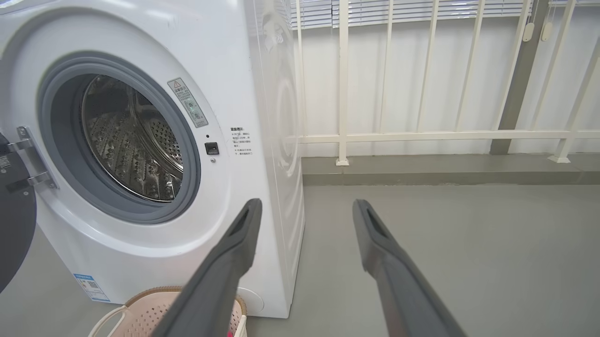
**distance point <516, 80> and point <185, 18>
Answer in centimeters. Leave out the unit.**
136.9

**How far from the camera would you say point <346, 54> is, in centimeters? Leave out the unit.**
94.0

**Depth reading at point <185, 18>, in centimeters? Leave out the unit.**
30.3

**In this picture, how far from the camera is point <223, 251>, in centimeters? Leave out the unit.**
6.8

